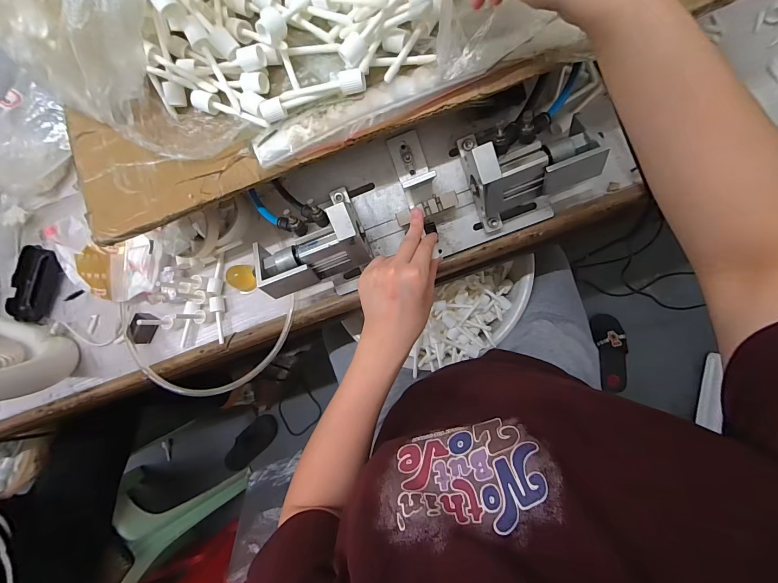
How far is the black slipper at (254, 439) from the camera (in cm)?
116.7
